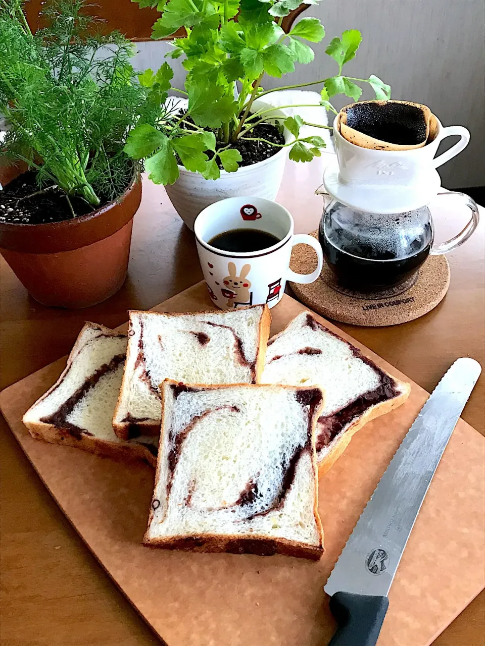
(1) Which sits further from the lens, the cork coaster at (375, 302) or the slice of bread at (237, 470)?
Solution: cork coaster
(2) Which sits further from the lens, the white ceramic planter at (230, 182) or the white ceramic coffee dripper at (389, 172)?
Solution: white ceramic planter
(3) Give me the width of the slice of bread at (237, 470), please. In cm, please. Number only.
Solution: 12.1
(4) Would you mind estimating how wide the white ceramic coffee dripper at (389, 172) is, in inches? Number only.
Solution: 4.8
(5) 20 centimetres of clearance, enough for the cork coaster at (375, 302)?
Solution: yes
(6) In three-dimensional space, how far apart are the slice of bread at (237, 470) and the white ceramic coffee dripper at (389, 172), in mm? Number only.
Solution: 268
